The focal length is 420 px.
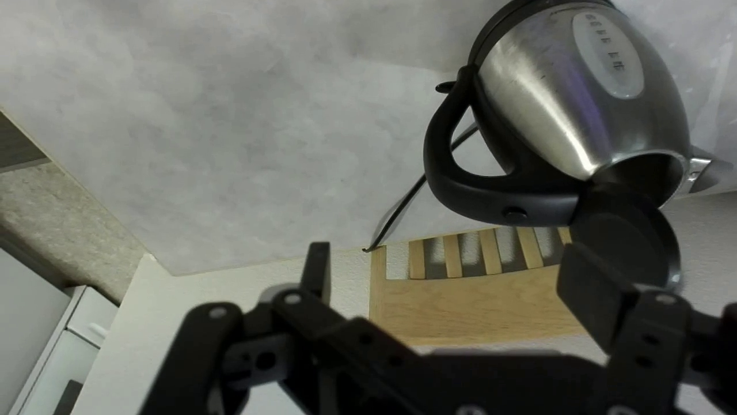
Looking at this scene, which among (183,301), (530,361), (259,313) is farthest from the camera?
(183,301)

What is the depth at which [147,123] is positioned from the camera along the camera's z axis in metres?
0.54

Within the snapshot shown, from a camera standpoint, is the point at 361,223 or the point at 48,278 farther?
the point at 48,278

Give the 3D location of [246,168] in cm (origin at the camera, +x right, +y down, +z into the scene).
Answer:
(-17.1, -5.8, 59.1)

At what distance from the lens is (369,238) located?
2.291 ft

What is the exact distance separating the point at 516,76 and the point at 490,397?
33.2 centimetres

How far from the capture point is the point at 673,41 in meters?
0.46

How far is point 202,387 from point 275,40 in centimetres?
43.7

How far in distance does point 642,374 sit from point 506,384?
0.03m

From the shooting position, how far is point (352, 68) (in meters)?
0.48

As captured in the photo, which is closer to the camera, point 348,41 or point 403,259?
point 348,41

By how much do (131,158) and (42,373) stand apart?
1.75 metres

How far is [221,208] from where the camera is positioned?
2.147ft

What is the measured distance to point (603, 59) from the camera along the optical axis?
328mm

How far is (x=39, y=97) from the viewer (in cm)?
51.4

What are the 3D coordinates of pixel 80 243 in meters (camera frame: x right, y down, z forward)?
(-1.339, 0.157, 1.965)

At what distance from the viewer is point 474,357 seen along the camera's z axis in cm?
9.6

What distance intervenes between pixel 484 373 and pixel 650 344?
0.117 ft

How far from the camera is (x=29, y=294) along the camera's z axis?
1.87m

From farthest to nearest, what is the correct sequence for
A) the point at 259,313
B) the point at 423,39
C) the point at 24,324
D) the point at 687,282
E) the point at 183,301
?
the point at 24,324 > the point at 183,301 > the point at 687,282 > the point at 423,39 > the point at 259,313

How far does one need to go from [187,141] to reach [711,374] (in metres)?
0.57

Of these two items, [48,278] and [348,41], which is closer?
[348,41]

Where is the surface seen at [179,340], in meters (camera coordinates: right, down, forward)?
(-0.043, 0.030, 0.097)
